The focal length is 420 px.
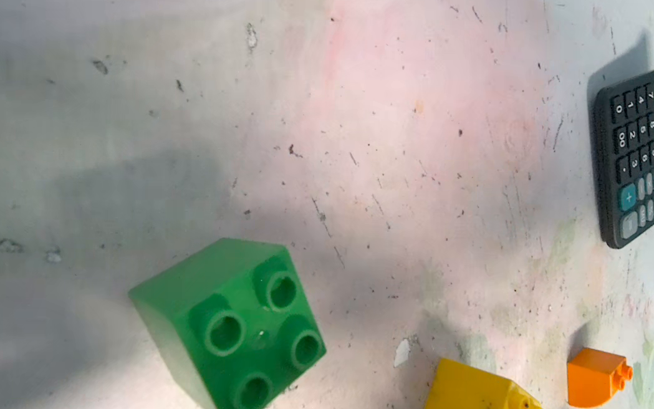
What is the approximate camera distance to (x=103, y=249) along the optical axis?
0.116 meters

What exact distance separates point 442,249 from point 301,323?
11.6 centimetres

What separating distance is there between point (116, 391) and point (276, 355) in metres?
0.050

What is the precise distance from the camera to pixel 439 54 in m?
0.200

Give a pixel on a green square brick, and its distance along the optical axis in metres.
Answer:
(232, 332), 0.095 metres

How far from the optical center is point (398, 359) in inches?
7.26

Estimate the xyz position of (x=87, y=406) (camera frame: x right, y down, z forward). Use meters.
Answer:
(-0.063, 0.050, 0.114)

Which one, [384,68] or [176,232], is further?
[384,68]

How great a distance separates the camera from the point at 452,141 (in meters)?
0.207

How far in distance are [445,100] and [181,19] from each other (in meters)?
0.126

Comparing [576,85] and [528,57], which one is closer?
[528,57]

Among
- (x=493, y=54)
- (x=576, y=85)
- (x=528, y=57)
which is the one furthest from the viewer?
(x=576, y=85)

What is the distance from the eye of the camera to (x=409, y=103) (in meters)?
0.188

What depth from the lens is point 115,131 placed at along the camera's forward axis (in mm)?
118

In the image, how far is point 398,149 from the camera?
0.603 feet

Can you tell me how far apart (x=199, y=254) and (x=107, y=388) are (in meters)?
0.041

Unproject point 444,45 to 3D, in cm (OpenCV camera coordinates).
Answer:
(5.7, -7.2, 20.3)

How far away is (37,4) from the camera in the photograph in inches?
4.26
